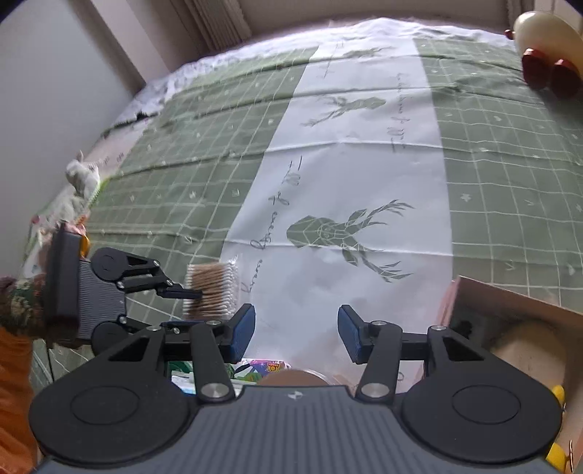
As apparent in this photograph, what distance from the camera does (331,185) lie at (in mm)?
372

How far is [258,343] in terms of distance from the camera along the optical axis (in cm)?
29.7

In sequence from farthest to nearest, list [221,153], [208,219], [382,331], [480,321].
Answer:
[221,153] → [208,219] → [480,321] → [382,331]

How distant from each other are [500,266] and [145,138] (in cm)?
90.9

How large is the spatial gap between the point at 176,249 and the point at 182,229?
4.0cm

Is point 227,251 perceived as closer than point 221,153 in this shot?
Yes

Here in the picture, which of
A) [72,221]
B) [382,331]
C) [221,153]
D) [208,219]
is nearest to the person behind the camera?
[382,331]

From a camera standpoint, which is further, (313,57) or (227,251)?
(313,57)

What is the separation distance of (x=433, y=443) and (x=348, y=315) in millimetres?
82

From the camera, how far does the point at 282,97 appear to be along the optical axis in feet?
1.782

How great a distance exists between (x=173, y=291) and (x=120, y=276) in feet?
0.229

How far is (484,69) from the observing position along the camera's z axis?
1.343 feet

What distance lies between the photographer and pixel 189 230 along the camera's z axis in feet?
1.373

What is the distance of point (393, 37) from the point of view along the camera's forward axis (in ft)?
1.908

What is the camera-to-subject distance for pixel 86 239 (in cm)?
50.6

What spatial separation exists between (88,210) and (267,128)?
56.7cm

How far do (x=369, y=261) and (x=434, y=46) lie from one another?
66.4 cm

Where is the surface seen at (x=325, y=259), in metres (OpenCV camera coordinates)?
(0.035, 0.010, 0.321)

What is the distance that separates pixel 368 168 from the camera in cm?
36.6

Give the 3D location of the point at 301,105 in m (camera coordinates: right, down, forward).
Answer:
(0.013, -0.294, 0.500)

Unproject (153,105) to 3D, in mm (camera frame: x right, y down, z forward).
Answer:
(-560, -571, 858)

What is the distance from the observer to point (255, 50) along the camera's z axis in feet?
2.705

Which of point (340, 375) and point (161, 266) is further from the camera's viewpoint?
point (161, 266)
